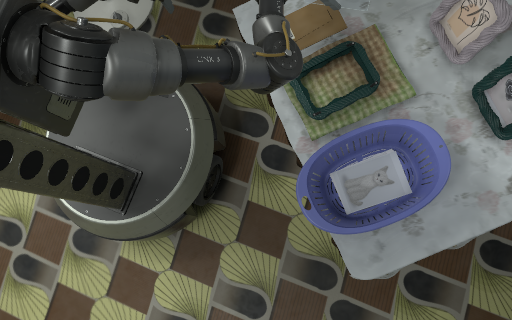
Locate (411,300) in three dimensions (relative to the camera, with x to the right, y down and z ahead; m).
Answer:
(0.461, 0.416, 1.432)

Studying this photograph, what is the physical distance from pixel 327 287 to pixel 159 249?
0.561 metres

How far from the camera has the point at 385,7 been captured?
117.8 cm

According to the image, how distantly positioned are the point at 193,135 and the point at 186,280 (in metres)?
0.498

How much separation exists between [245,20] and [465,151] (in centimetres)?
62.1

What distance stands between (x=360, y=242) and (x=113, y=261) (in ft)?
2.983

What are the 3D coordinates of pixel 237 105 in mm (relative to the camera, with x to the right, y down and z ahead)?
(-63, -186, 1648)

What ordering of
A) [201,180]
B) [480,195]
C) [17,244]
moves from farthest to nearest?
[17,244] > [201,180] > [480,195]

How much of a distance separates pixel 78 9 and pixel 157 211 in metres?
0.569

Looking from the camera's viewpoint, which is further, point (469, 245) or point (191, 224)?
point (191, 224)

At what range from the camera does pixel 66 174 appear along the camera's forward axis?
1.068 m

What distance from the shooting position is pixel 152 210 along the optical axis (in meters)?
1.366

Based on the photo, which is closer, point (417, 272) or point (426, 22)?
point (426, 22)

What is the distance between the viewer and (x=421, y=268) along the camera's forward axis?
144.3 cm

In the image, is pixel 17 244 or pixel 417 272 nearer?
pixel 417 272

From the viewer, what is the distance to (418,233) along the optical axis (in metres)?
1.067

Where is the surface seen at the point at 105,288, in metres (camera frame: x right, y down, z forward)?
(-0.503, 0.429, 1.614)

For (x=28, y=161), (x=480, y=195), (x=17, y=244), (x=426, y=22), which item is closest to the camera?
(x=28, y=161)

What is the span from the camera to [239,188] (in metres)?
1.592

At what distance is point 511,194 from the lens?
104.7 cm

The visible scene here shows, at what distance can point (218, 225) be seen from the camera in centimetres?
158.2

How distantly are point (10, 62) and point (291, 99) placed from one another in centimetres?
63.8

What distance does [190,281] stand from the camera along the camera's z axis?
5.134ft
